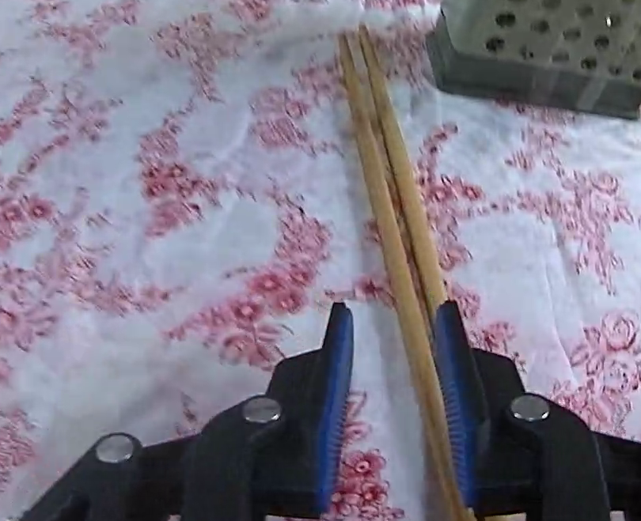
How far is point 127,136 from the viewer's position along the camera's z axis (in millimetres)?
182

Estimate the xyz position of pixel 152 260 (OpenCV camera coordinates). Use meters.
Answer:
(-0.056, 0.001, 0.155)

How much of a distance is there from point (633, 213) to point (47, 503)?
22.8 centimetres

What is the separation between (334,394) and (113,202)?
4.57 inches

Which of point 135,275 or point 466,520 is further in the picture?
point 135,275

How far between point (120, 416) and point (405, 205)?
0.391 ft

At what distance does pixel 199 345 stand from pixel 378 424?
57 millimetres

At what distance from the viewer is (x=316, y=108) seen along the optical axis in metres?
0.200

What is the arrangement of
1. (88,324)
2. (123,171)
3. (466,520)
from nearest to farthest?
(466,520), (88,324), (123,171)

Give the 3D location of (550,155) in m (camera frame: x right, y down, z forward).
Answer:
(0.104, -0.047, 0.199)

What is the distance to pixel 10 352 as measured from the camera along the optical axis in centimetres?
13.1

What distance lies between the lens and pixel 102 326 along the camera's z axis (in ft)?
0.462

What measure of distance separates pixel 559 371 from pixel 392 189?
90 mm

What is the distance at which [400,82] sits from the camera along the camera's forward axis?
216mm

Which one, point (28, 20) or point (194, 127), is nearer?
point (194, 127)

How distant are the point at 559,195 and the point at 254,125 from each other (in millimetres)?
131

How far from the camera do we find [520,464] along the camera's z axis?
0.070 meters

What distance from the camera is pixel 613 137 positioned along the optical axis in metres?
0.212

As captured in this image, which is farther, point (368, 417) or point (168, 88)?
point (168, 88)

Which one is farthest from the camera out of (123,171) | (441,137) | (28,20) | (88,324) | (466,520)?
(28,20)

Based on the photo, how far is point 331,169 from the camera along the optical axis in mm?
182

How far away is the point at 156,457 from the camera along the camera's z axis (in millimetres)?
79

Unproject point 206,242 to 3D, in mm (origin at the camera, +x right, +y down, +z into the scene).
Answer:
(-38, -5, 161)
